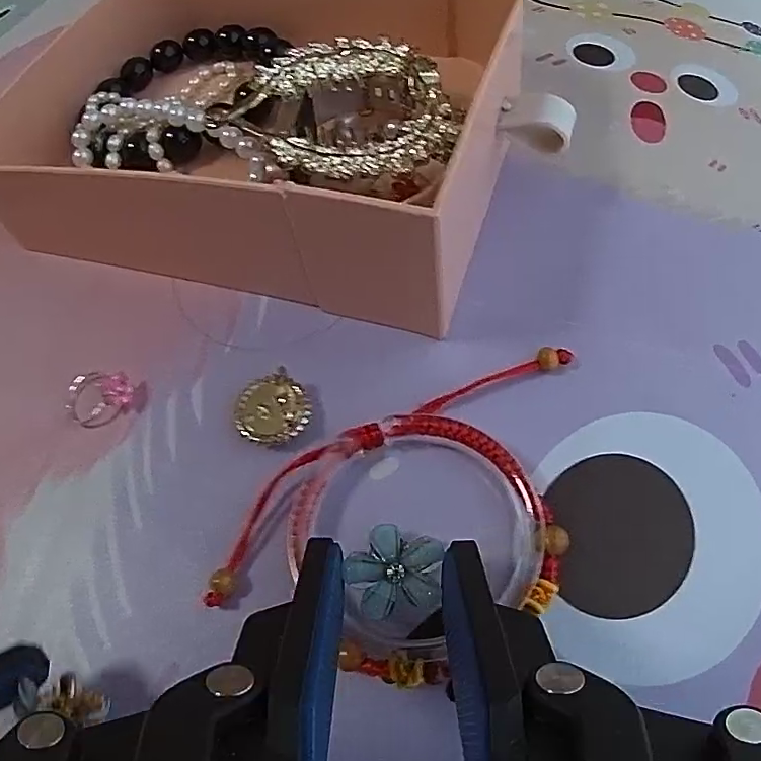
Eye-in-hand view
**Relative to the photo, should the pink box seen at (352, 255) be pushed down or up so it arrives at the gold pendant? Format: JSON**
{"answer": "down"}

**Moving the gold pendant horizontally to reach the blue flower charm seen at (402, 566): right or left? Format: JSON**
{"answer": "right"}

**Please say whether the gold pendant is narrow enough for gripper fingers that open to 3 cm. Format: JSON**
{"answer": true}

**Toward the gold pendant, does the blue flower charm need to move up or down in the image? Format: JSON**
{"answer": "up"}

